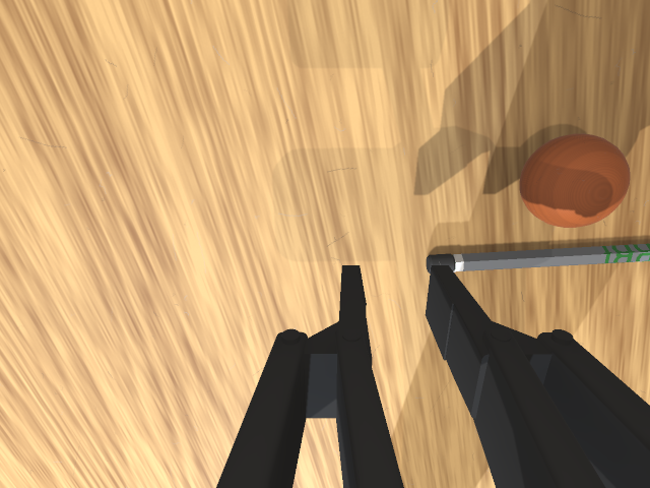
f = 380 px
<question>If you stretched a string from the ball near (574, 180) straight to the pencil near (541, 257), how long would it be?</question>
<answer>About 5.4 cm</answer>
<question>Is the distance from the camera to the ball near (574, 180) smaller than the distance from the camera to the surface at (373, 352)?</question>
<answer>Yes</answer>
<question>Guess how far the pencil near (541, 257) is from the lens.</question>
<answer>About 19.0 cm</answer>
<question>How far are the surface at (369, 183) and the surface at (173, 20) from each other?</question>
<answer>About 10.9 cm</answer>
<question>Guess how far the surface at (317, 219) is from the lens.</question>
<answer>About 19.1 cm</answer>
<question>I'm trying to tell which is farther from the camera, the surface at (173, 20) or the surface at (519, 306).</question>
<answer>The surface at (519, 306)</answer>
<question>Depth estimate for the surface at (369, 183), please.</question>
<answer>About 18.4 cm</answer>
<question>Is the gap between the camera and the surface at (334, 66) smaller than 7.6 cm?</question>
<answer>No</answer>
